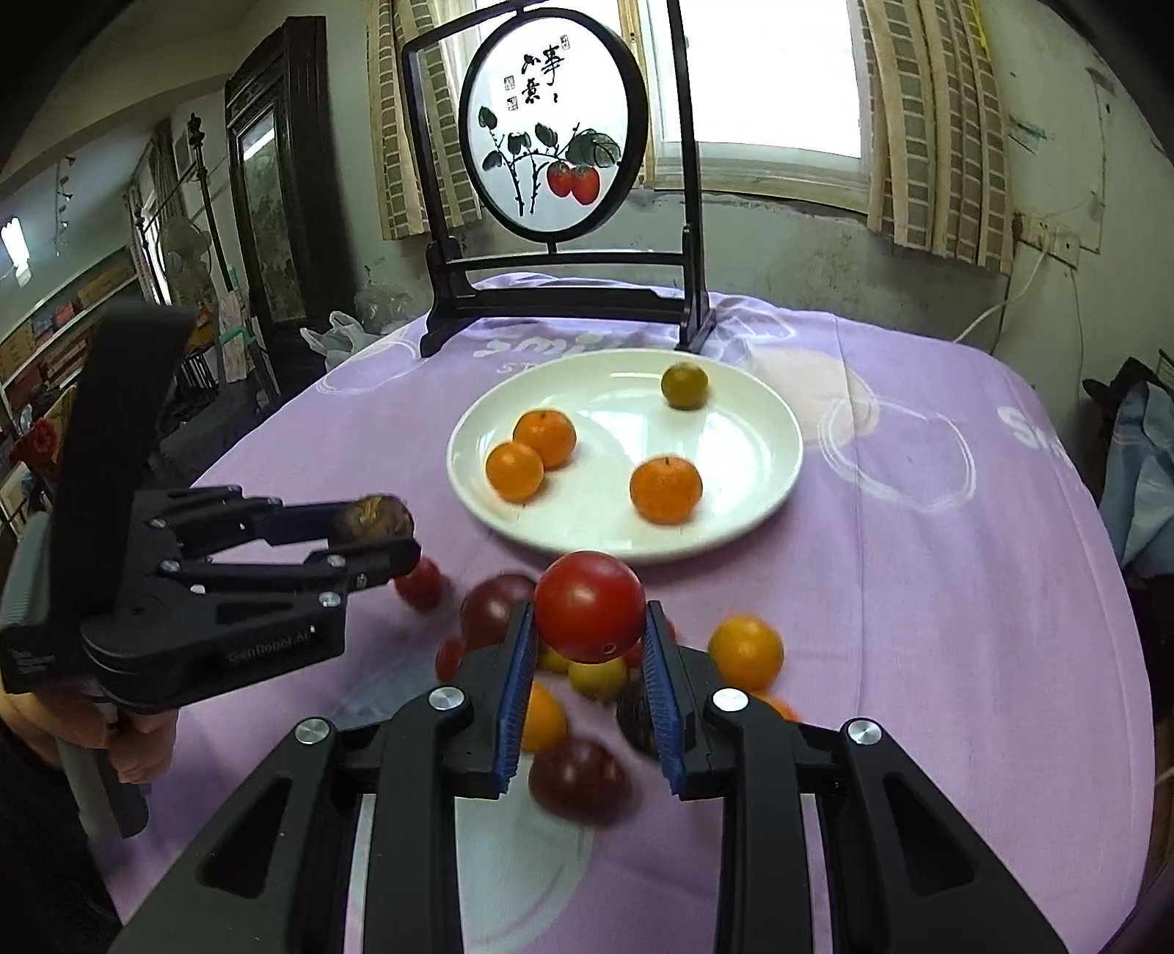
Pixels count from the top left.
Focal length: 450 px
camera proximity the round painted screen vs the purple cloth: the purple cloth
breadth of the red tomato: 3 centimeters
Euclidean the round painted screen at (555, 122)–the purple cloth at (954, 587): 55 centimeters
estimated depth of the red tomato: 11 centimeters
